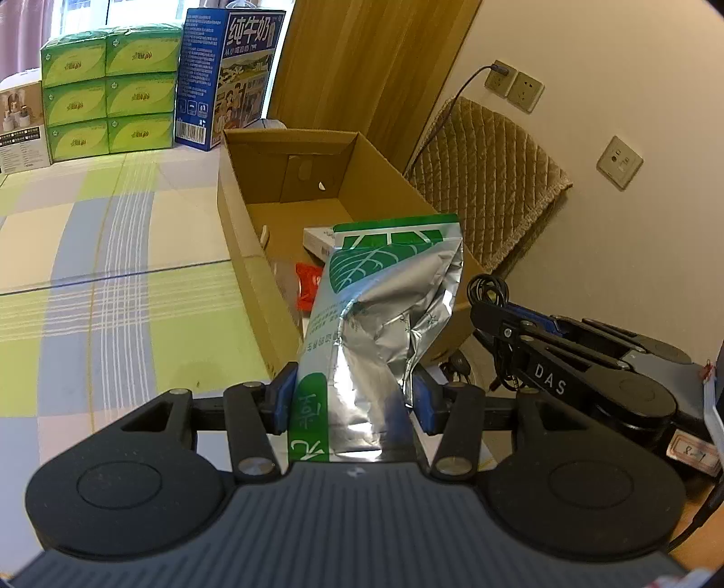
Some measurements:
depth from camera for point (426, 339)
I need it in centimetres. Answer in JSON. -> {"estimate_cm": 15}
depth from camera for the cardboard box at (254, 253)
I need it in centimetres. Answer in JSON. -> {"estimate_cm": 28}
depth from camera for point (401, 151)
I need it in centimetres. Answer in JSON. -> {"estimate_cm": 102}
depth from camera for point (190, 184)
I need it in centimetres. Answer in JSON. -> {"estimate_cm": 50}
depth from camera for point (593, 410)
I need it in centimetres. Answer in JSON. -> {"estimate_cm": 10}
depth from camera for point (134, 78)
I need it in centimetres. Answer in JSON. -> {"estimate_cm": 40}
